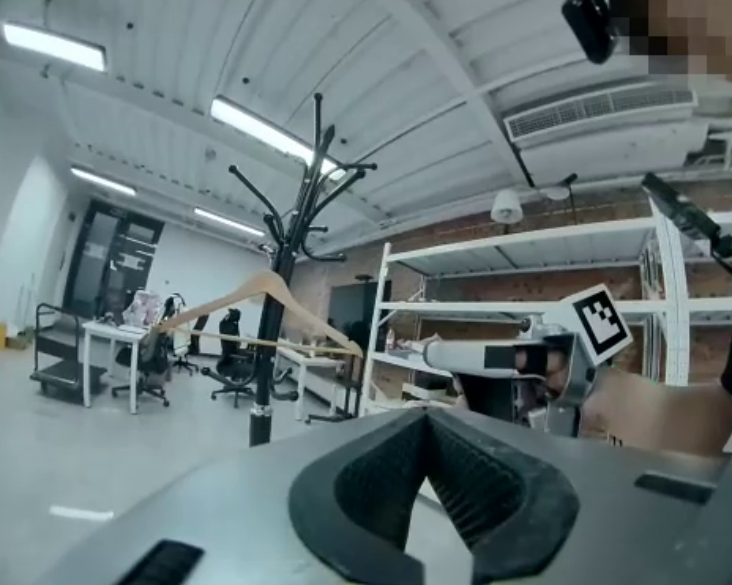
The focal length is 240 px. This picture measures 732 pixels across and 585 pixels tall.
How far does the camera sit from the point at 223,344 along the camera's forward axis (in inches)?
116.40

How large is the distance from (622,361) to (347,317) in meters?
2.562

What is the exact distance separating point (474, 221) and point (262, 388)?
7.681 feet

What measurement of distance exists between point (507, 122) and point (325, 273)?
11.941ft

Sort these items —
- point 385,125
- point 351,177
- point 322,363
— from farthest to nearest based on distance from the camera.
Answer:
point 322,363 → point 385,125 → point 351,177

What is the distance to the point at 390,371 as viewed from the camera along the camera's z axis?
2578 millimetres

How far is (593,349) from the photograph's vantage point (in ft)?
0.473

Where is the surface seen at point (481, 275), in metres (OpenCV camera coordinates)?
(1.036, -0.162, 1.969)

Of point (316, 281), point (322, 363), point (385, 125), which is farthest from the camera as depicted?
point (316, 281)

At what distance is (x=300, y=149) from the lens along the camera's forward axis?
175.0 cm

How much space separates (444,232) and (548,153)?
135.7 cm

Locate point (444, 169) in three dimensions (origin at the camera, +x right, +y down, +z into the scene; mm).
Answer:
(743, -1253, 2150)

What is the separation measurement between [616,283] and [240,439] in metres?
3.370

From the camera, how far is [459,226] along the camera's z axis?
2.328 metres

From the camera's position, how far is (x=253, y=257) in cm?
527.4

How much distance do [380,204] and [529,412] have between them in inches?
127.06

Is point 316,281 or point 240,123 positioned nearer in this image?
point 240,123

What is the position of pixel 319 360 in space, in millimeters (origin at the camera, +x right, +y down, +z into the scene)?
(-611, 864, 3041)

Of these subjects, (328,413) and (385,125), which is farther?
(328,413)

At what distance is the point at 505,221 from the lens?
142.0 cm

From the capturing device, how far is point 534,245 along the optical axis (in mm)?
1218

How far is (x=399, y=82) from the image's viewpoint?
1.351m

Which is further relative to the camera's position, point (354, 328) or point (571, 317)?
point (354, 328)
